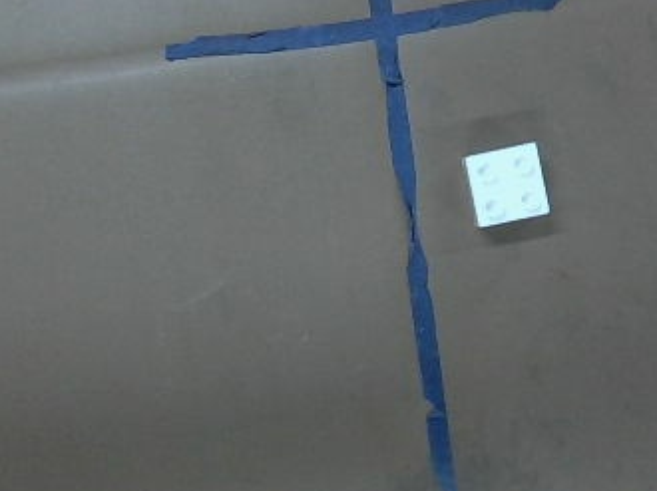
The block at (x=512, y=183) appears at a camera distance of 41 cm.
From the image, the width of the block at (x=512, y=183) is estimated at 3 cm.
